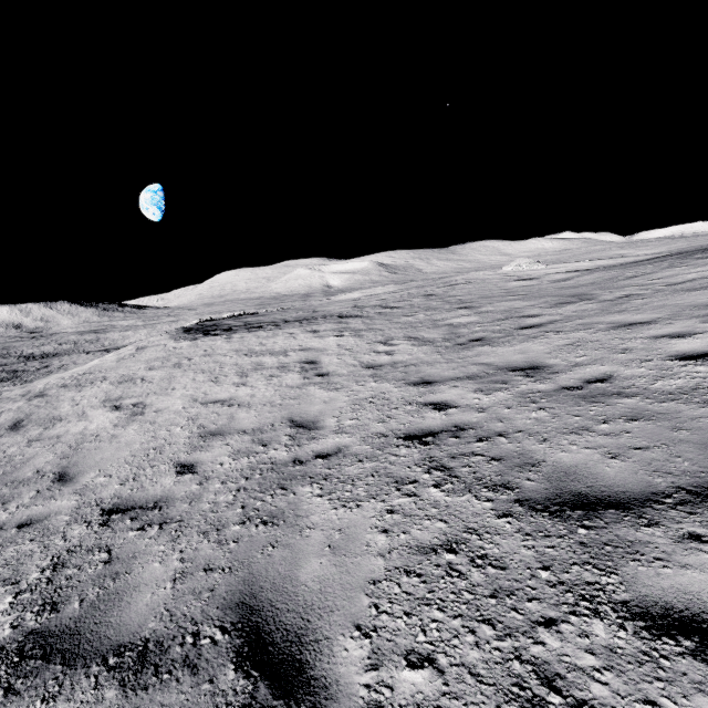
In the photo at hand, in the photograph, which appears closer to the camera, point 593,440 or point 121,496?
point 593,440

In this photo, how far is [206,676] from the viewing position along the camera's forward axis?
2199 millimetres

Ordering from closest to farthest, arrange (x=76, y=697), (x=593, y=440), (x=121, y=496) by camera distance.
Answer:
(x=76, y=697) < (x=593, y=440) < (x=121, y=496)

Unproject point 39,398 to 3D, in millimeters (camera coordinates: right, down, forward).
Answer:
(-11481, 1634, 12914)

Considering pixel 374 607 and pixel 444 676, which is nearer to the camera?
pixel 444 676

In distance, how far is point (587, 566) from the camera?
2.27 meters

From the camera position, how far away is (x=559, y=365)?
20.1 ft

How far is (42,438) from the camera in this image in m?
8.46

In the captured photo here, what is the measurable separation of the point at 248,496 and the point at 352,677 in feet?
8.81

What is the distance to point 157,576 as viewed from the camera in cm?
321

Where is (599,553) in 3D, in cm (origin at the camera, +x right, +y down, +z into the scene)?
(162, 132, 234)

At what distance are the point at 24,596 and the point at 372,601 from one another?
3.36 m

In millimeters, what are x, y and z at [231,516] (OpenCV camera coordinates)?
(-1372, 1820, 3975)

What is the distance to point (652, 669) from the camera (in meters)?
1.66

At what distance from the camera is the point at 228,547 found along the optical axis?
3434mm

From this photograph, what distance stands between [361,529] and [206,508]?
2.12m

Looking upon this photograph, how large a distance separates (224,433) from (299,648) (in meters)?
4.87

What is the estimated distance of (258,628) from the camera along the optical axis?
2.46 m

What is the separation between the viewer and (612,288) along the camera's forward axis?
34.7 ft

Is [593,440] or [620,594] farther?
[593,440]

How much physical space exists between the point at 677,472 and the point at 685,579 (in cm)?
120

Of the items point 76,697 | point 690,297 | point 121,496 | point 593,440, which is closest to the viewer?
point 76,697

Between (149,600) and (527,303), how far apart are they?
38.0 feet
